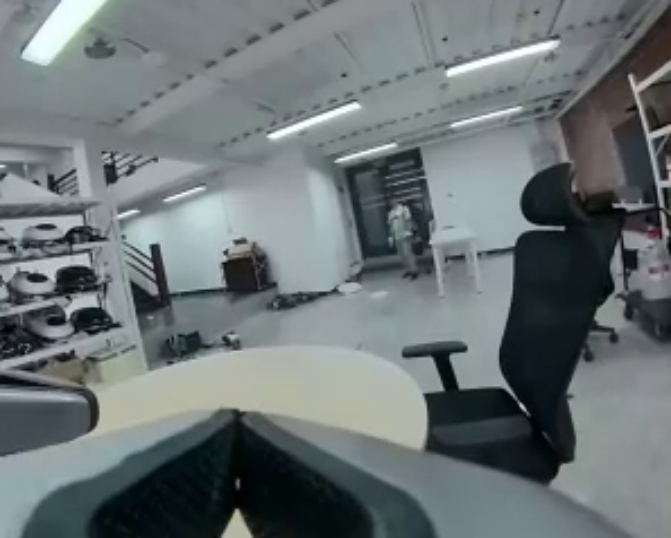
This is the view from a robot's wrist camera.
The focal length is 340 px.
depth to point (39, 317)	2.06 m.
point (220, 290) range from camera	5.47 m.
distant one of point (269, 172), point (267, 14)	Point (269, 172).
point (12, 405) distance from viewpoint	0.11 m.
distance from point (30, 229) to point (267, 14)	2.50 m.
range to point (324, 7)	2.21 m.
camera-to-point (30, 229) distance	1.92 m.
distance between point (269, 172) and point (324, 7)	3.09 m.
